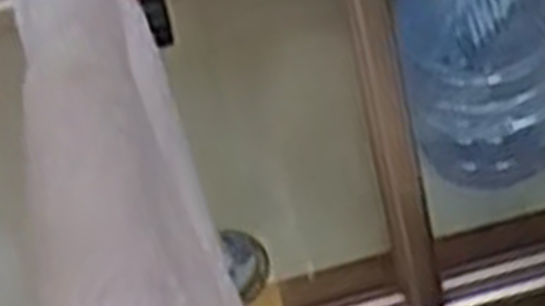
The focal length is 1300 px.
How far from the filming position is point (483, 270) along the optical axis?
1.569m

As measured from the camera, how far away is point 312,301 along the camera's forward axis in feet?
5.343

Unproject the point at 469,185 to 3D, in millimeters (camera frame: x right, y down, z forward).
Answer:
(270, 45, 1771)

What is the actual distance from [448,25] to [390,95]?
1.018 feet

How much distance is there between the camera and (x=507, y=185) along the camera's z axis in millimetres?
1761

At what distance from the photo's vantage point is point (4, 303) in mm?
1744

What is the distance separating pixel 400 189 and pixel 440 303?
0.152m

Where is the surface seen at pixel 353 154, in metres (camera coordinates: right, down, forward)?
(0.126, 0.003, 2.017)

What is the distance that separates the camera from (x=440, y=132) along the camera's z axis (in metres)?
1.813

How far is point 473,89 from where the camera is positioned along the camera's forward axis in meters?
1.699

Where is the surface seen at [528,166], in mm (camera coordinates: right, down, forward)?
(347, 19, 1750)

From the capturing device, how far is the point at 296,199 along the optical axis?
204.5 cm

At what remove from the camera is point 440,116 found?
1819 millimetres

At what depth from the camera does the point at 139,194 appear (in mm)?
456

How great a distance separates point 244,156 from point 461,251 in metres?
0.483

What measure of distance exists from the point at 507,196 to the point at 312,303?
34.1cm
